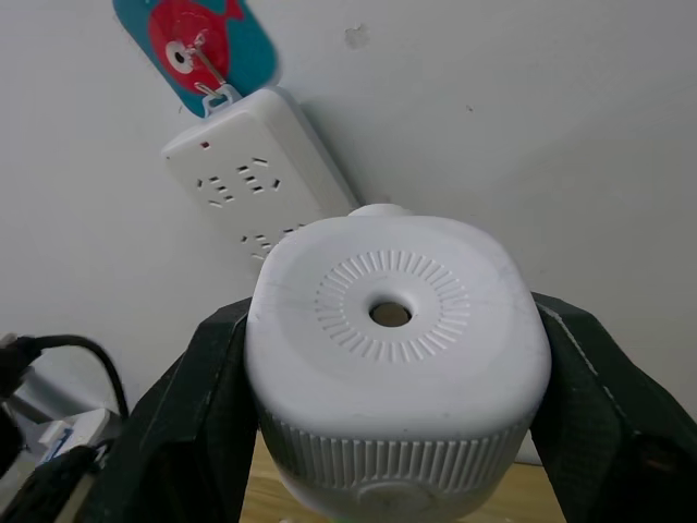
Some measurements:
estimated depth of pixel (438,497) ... 2.8 inches
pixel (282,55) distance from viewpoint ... 9.2 inches
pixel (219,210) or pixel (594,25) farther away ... Pixel (219,210)
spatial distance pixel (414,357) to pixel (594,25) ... 7.1 inches
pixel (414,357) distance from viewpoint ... 2.9 inches
